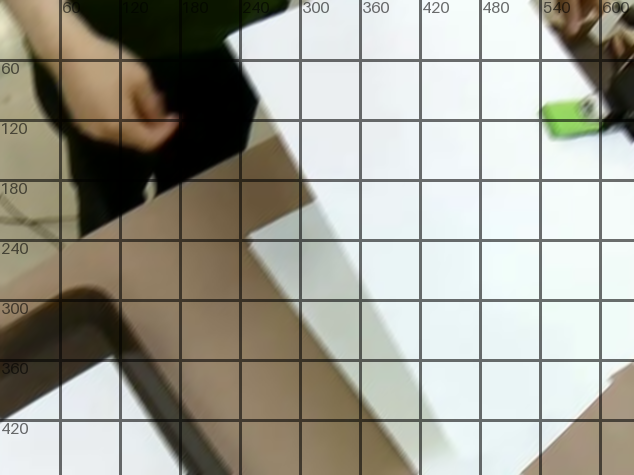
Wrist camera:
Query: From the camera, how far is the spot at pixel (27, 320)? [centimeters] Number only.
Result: 46.7
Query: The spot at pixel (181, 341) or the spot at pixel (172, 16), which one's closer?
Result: spot at pixel (181, 341)
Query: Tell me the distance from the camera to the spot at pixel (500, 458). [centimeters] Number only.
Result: 50.8
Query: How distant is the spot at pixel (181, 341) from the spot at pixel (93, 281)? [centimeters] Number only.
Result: 9.2
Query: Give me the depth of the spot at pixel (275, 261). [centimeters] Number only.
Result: 55.5
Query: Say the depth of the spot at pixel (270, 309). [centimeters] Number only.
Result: 53.4
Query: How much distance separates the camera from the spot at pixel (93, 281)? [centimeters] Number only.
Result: 51.8
